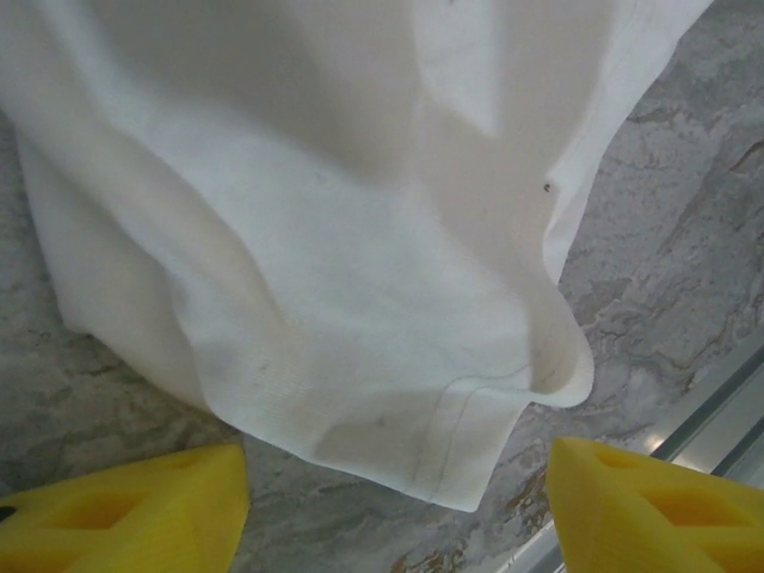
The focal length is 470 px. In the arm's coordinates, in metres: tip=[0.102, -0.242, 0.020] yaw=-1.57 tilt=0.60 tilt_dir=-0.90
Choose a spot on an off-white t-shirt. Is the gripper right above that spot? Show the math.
Off-white t-shirt: pixel (334, 297)
Spot straight below the gripper: (375, 446)
Gap right in the image: about -0.012 m
Gap up in the image: about 0.034 m
Image right, in the arm's axes = (cos(yaw), sin(yaw)) = (cos(-1.57), sin(-1.57)) = (0.001, -1.000)
Image up, in the arm's axes = (-sin(yaw), cos(yaw)) = (1.000, 0.001)
Move = gap right * image right + gap up * image up = -0.012 * (0.001, -1.000) + 0.034 * (1.000, 0.001) = (0.034, 0.012) m
New position = tip + move = (0.102, -0.242) + (0.034, 0.012) = (0.136, -0.230) m
Distance to move = sqrt(0.034^2 + 0.012^2) = 0.036 m
Lined up (within 0.02 m)? 0.036 >= 0.02, so no
